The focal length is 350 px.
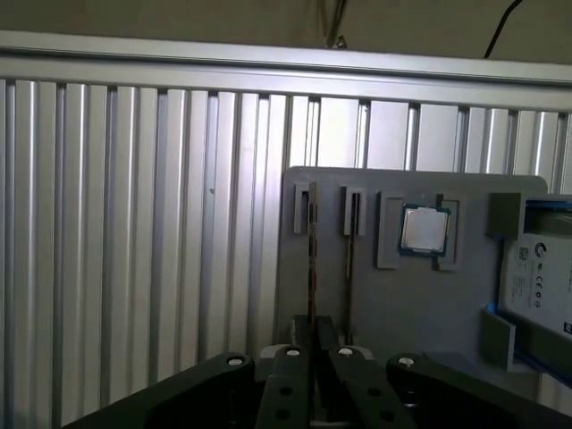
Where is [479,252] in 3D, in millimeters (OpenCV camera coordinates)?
(151, 27, 274)

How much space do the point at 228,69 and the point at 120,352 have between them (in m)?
0.245

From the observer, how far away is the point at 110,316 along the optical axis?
285mm

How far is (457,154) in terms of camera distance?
278 mm

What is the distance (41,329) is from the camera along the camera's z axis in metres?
0.285

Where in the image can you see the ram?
(312, 259)

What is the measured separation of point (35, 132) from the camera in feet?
0.909

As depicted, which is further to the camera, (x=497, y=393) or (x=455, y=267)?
(x=455, y=267)

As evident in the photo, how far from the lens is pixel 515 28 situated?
27.7cm

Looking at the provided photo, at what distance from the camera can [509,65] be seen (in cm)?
27.3

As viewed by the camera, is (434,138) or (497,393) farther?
(434,138)

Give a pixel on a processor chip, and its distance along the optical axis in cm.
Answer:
(423,229), 26.1 cm

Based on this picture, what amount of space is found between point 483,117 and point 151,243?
280mm

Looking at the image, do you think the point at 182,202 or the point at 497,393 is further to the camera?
the point at 182,202

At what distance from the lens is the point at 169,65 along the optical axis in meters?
0.275

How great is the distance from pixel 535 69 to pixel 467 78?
52mm

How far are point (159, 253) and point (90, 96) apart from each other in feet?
0.440

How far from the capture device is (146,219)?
280 millimetres

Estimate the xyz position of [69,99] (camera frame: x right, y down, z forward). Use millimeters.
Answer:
(-171, -93, 275)
